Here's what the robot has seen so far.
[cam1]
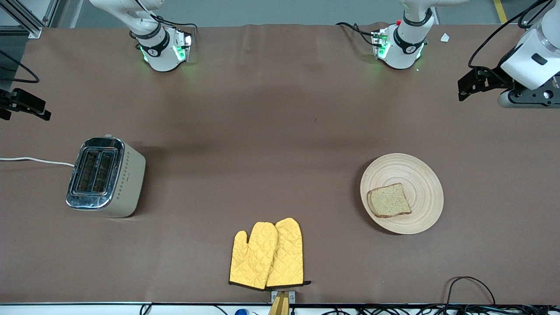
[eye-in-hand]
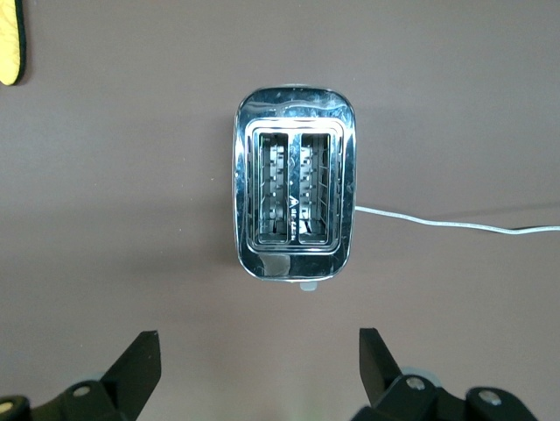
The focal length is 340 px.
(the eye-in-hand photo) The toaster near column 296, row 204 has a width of 154 mm.
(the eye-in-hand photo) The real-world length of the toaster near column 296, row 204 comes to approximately 247 mm.
